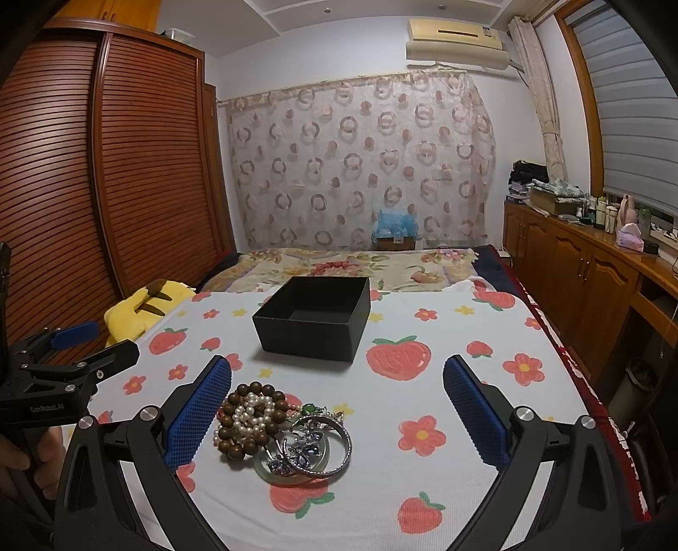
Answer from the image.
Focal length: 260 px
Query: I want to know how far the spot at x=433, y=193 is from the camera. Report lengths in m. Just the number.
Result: 1.96
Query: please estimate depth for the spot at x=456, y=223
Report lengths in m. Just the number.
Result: 1.98
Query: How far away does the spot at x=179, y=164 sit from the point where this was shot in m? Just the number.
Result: 1.01
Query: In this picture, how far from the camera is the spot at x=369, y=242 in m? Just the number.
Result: 2.24
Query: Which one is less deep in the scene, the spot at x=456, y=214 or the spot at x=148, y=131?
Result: spot at x=148, y=131
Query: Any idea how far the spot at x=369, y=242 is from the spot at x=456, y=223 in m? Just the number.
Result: 0.78
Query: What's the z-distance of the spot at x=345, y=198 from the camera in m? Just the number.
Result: 2.12
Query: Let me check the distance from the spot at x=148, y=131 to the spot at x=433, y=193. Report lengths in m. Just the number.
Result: 2.02
